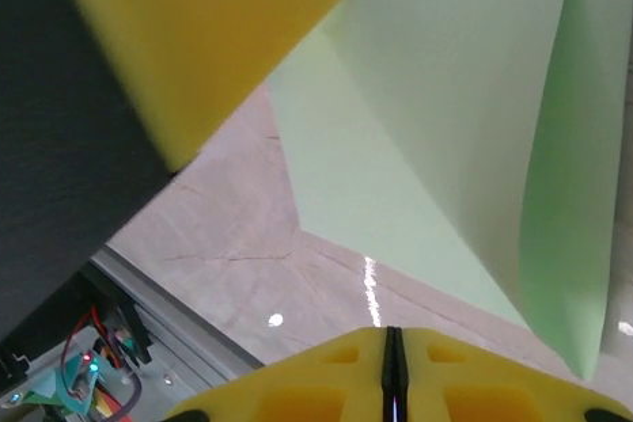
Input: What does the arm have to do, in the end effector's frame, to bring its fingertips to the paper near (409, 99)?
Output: Right 0.3 cm, up 3.4 cm and forward 3.5 cm.
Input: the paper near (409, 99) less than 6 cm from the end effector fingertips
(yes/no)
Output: Yes.
